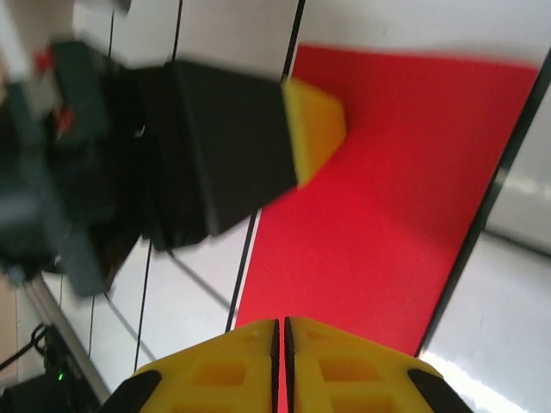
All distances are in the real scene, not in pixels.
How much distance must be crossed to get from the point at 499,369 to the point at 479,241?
0.142 feet

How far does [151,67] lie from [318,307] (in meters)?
0.12

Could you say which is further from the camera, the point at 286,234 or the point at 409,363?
the point at 286,234

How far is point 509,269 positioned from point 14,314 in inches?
31.29

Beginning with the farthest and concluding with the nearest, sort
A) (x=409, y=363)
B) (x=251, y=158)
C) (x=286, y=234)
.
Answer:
(x=286, y=234)
(x=251, y=158)
(x=409, y=363)

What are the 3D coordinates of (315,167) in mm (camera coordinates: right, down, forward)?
(14, -15, 121)

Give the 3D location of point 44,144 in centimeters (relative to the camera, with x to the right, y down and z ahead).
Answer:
(-5.6, -1.6, 8.2)

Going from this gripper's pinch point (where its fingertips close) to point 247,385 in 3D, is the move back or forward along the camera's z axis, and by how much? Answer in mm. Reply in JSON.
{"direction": "back", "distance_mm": 34}

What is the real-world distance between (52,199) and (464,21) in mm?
133

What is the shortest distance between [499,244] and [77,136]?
0.13 m

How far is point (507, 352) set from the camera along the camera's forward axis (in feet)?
0.36

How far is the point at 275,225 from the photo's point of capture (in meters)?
0.17

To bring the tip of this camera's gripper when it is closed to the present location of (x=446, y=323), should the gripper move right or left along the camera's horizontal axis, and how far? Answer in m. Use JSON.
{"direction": "right", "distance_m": 0.060}

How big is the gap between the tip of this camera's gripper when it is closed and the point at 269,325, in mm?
13

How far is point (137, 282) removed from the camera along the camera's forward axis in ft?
0.94

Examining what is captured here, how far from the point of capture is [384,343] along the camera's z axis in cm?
14.0

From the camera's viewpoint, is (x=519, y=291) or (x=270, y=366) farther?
(x=519, y=291)

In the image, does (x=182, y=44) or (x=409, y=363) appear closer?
(x=409, y=363)

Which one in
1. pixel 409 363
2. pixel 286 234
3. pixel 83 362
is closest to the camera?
pixel 409 363

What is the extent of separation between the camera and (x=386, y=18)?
12.7 cm

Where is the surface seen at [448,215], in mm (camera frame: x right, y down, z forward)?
(61, 2, 119)

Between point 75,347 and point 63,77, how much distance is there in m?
0.44

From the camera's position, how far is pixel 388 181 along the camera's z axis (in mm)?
132

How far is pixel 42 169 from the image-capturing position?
0.08 meters

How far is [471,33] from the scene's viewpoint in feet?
0.36

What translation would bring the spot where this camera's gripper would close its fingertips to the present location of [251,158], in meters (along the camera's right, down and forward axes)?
(-0.010, -0.051, 0.016)

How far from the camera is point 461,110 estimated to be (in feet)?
0.37
